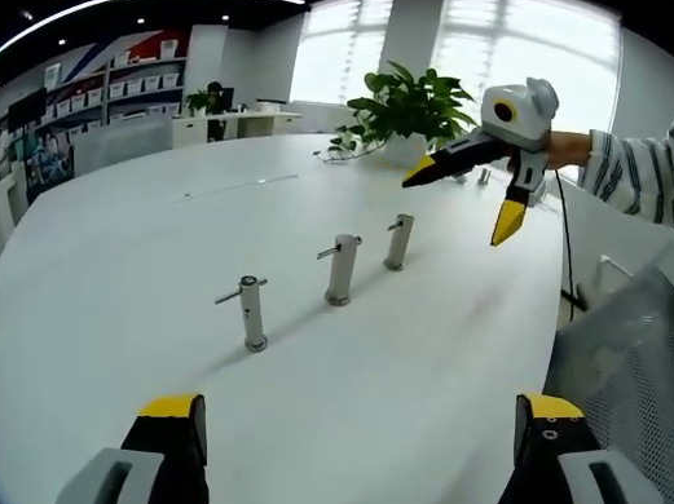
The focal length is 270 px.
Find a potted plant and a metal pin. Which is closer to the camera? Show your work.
Potted plant: pixel (410, 115), depth ≈ 68.5 cm
Metal pin: pixel (402, 228), depth ≈ 29.8 cm
Comparison: 29.8 < 68.5
Answer: metal pin
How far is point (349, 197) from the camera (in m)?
0.509
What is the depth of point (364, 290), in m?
0.285
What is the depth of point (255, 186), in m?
0.491
